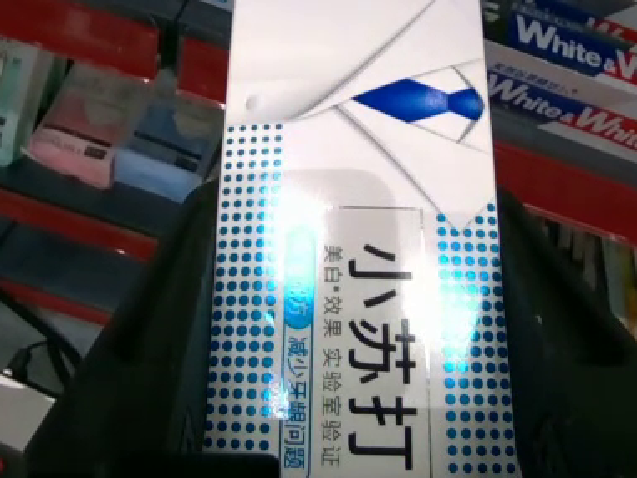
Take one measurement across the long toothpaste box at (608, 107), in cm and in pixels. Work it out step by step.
True size ≈ 6.3 cm
Edges: (595, 147), (631, 46)
Apparent size = √((631 − 595)² + (147 − 46)²) = 107 px
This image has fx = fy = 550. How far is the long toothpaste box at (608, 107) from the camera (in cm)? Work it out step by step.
Distance = focal length × true size / apparent size = 550 × 6.3 / 107 = 32.4 cm
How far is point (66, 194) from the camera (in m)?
0.737
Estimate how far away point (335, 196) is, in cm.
10.6
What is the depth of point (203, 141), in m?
0.750
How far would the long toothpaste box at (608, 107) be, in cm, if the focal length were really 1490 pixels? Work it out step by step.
Distance = focal length × true size / apparent size = 1490 × 6.3 / 107 = 87.7 cm
